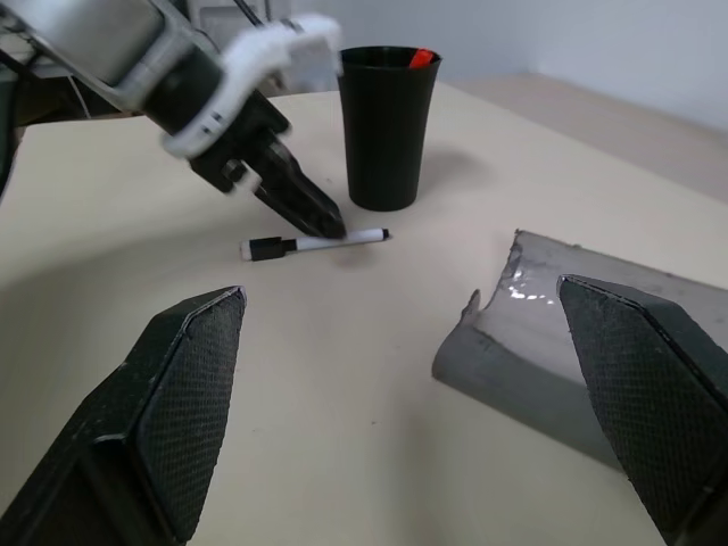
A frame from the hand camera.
Relative to the spot at (385, 407), how far back does the spot at (503, 320) sit?
Options: 3 cm | 5 cm
5 cm
Find the depth of the spot at (709, 515).
Options: 24 cm | 3 cm | 6 cm | 12 cm
6 cm
i need the depth for the spot at (670, 511)
Options: 9 cm | 7 cm
7 cm
Distance of the spot at (385, 407) relative to the spot at (670, 511)?
Options: 31 cm | 16 cm
16 cm
Is the separation between the spot at (669, 329) and the camera under 10 cm?
Options: No | Yes
Yes
Which one is closer to the lens, the spot at (215, 447) or the spot at (234, 270), in this image?
Options: the spot at (234, 270) | the spot at (215, 447)
the spot at (215, 447)
What's the distance between the spot at (234, 270) and the spot at (215, 447)?
Options: 8 cm | 24 cm | 40 cm | 14 cm
24 cm
